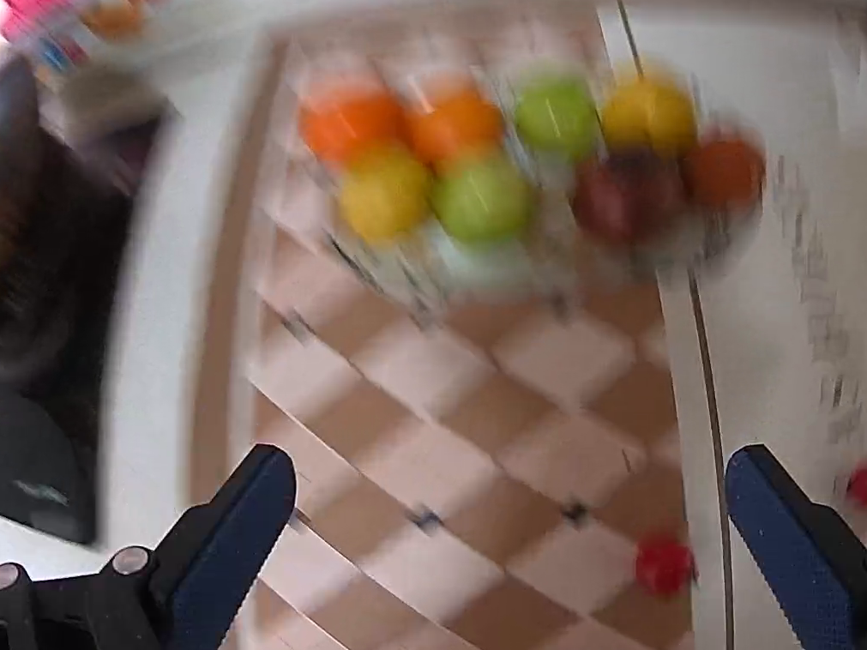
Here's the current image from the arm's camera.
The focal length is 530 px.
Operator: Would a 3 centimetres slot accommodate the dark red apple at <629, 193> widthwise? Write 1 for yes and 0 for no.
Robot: 0
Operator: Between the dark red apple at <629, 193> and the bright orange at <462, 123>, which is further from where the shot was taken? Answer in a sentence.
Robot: The bright orange is further away.
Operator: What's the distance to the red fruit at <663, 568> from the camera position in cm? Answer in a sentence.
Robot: The red fruit at <663, 568> sits about 23.3 centimetres away.
